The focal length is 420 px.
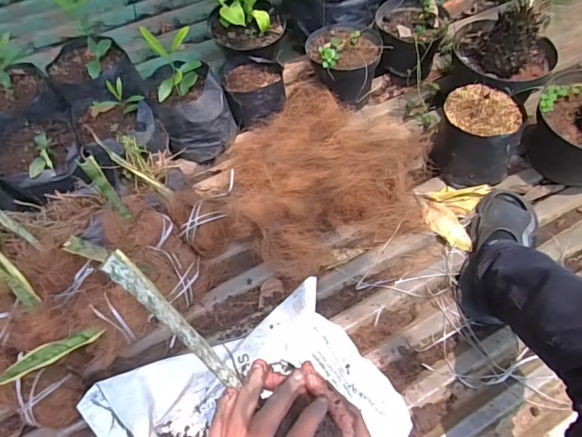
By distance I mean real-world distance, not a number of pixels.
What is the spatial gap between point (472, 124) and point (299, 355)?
53.5cm

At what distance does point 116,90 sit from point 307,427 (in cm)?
73.1

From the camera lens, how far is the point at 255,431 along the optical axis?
0.965ft

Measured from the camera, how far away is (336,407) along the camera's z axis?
339 millimetres

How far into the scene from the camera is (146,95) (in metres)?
0.891

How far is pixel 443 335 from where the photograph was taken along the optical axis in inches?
28.23

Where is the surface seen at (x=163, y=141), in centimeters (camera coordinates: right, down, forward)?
(-25.6, -15.5, 90.7)

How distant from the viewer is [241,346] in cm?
69.2

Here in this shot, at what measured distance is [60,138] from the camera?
0.864 m

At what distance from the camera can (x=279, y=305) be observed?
738mm

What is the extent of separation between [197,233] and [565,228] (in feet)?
2.422

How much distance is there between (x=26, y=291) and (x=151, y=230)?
19.6cm

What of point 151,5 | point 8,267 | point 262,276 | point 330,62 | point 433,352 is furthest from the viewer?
point 151,5

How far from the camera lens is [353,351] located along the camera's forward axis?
69.4 cm

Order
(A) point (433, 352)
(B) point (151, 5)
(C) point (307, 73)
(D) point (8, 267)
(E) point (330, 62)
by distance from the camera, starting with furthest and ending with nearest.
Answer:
(B) point (151, 5) > (C) point (307, 73) > (E) point (330, 62) > (A) point (433, 352) > (D) point (8, 267)

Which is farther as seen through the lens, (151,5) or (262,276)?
(151,5)

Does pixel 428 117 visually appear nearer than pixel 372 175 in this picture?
No

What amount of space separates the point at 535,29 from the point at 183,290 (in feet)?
2.701

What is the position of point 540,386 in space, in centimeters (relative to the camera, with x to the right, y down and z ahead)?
(40.8, 27.5, 64.4)

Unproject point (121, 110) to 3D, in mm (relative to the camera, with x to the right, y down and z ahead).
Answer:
(-334, -213, 893)

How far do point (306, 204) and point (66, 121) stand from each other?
488mm

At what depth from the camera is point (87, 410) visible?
666mm

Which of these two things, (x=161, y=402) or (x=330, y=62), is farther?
(x=330, y=62)
